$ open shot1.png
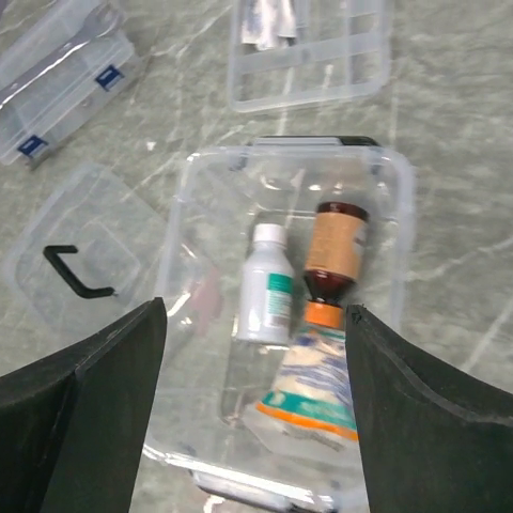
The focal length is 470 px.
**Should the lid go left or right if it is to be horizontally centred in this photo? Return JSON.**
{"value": "right"}

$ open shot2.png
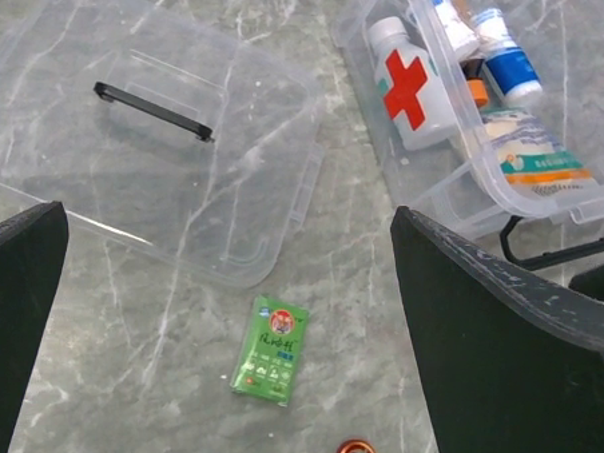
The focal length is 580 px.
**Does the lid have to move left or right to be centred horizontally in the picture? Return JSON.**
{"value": "right"}

